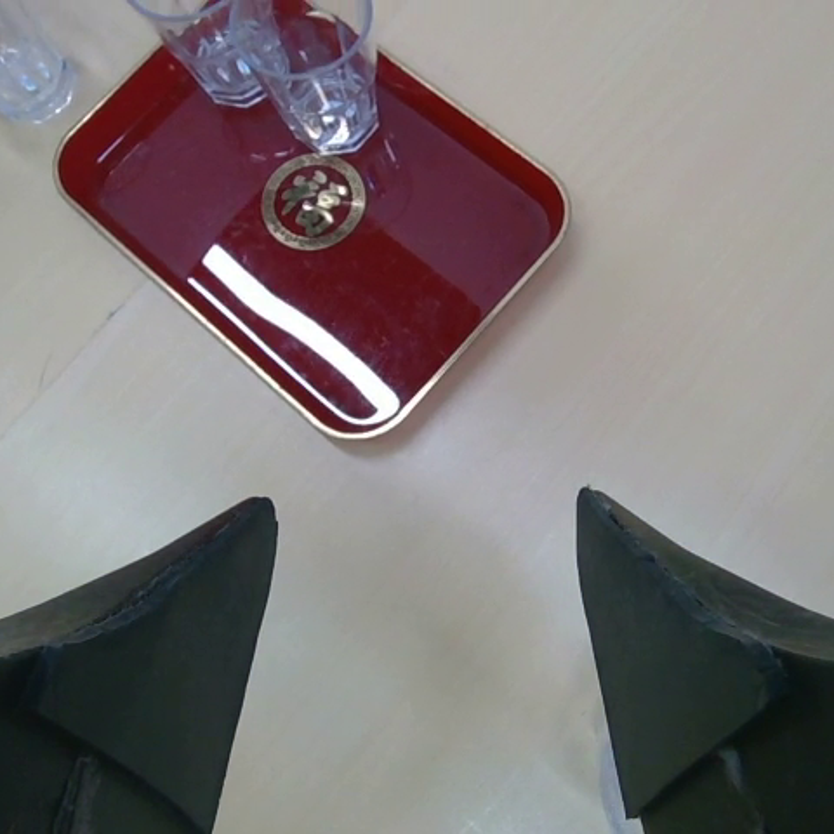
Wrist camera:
fingers to the gold emblem forward along the tool axis ... 24 cm
L/R offset from the gripper to the gold emblem ... 6 cm to the left
the dark red tray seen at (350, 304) forward offset from fingertips along the gripper's pointing direction ... 19 cm
